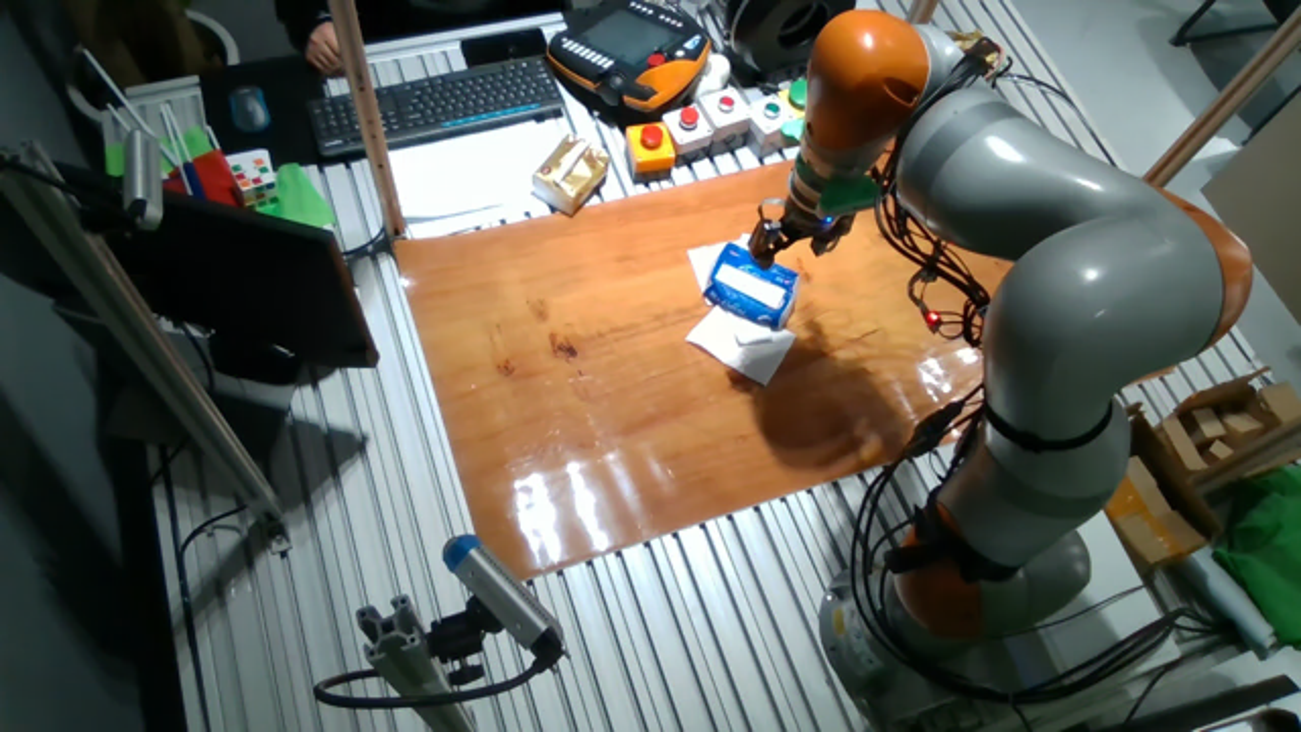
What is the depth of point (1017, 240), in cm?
83.7
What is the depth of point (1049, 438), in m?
0.78
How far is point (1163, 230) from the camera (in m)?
0.71
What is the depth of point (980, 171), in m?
0.82
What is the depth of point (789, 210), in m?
1.22
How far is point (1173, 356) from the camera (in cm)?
72.0
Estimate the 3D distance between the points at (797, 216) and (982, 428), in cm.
42.7
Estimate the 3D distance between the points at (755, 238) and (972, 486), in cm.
49.7
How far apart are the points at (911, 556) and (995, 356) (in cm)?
29.4
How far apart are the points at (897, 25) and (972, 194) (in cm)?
24.6
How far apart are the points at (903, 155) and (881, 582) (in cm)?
46.0
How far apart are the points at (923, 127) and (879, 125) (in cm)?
12.8
